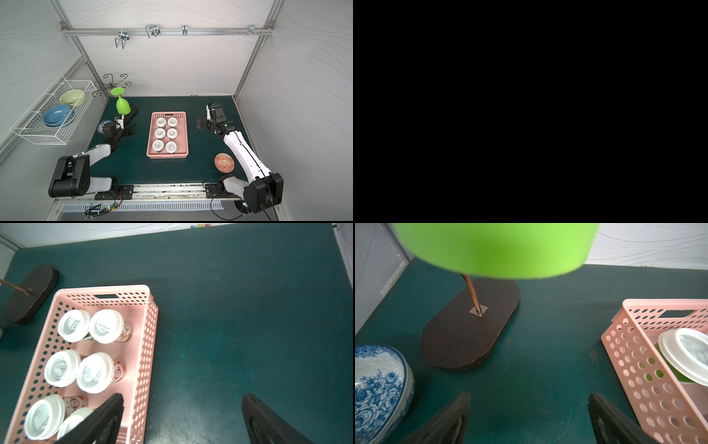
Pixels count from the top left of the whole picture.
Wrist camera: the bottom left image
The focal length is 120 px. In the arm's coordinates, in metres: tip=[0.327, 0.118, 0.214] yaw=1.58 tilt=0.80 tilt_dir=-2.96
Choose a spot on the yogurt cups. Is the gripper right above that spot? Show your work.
Yogurt cups: at (106, 326)
Where the gripper would land: (194, 384)
Error right in the picture: about -0.187 m
Error up in the picture: about 0.114 m
Picture right, in the arm's axes = (cos(yaw), sin(yaw)) = (cos(1.58), sin(1.58)) = (-0.009, 1.000)
Picture up, in the arm's axes = (-sin(yaw), cos(yaw)) = (-1.000, -0.009)
Move = error right * picture right + error up * picture up = -0.187 * (-0.009, 1.000) + 0.114 * (-1.000, -0.009) = (-0.112, -0.188) m
New position = tip + move = (0.327, 0.118) + (-0.112, -0.188) = (0.215, -0.070) m
Length of the move = sqrt((-0.112)^2 + (-0.188)^2) = 0.219 m
Lined up (within 0.02 m)? 0.219 >= 0.02, so no
